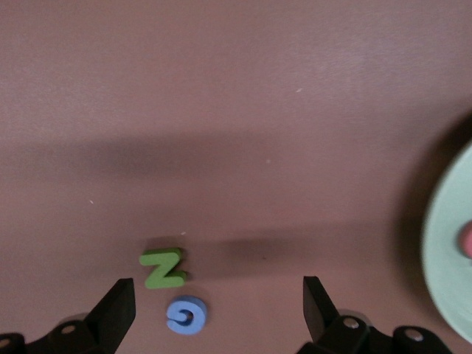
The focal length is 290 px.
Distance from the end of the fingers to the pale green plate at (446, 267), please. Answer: 0.168 m.
